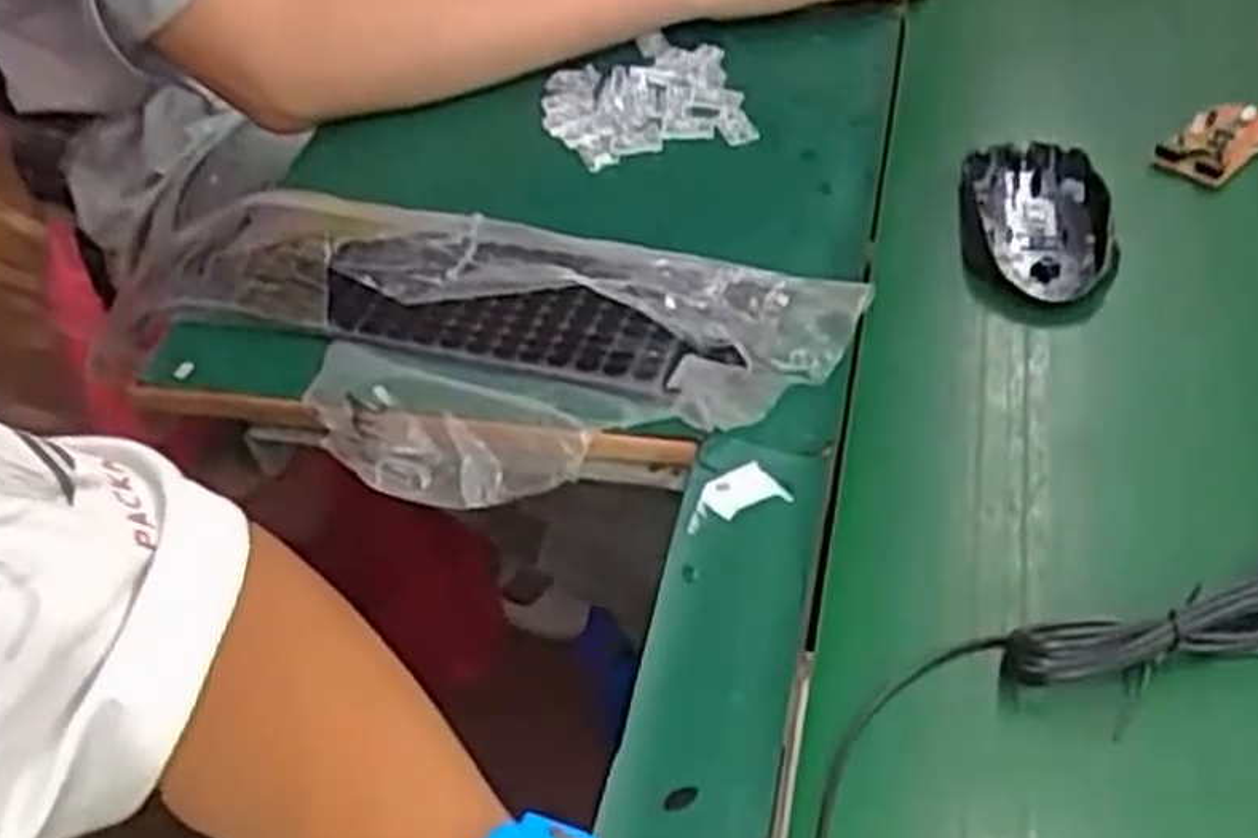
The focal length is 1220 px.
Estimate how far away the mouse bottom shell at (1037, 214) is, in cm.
55.9
